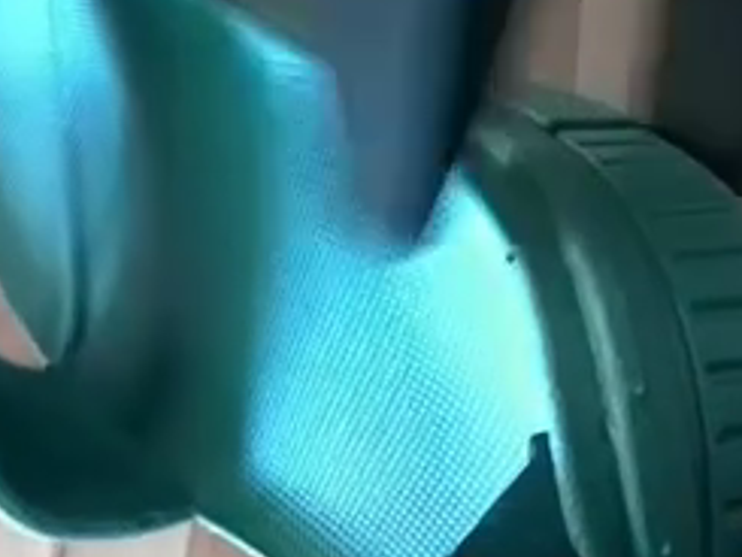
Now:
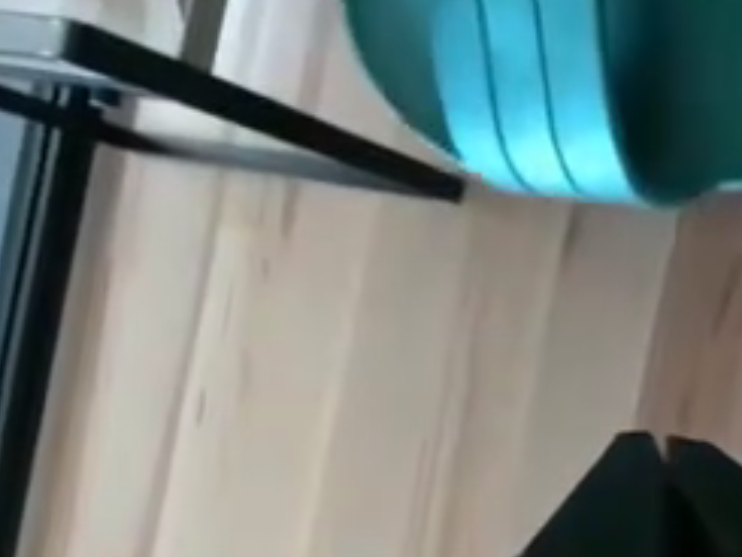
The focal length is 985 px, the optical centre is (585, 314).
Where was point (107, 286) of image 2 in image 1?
out of view
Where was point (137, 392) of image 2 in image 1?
out of view
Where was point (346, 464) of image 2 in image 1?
out of view
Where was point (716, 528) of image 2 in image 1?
on the gripper
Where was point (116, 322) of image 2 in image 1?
out of view
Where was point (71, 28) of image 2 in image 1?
out of view
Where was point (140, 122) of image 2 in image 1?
out of view
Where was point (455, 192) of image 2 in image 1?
out of view
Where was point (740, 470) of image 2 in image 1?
on the gripper
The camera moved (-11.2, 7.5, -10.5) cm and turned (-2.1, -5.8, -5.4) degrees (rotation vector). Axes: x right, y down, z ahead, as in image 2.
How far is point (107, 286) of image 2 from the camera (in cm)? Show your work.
Match in image 1: out of view, so can't triangulate
Depth by eye: about 48.6 cm
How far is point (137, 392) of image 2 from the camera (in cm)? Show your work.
Match in image 1: out of view, so can't triangulate
Depth by eye: about 47.2 cm
